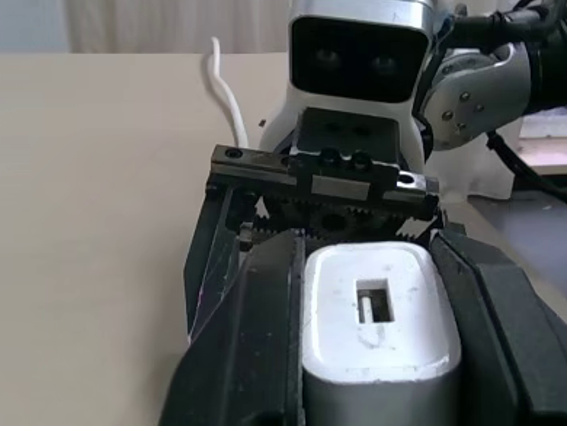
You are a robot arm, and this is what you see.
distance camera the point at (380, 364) In this image, the depth of the point at (380, 364) is roughly 74 mm.
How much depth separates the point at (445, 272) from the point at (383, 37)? Taking the point at (445, 272) as the reference, the point at (383, 37) is farther away by 76 mm.
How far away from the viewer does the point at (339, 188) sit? The point at (339, 188) is at a depth of 185 mm.
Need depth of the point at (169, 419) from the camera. Looking through the camera, the point at (169, 419) is about 62 mm away.
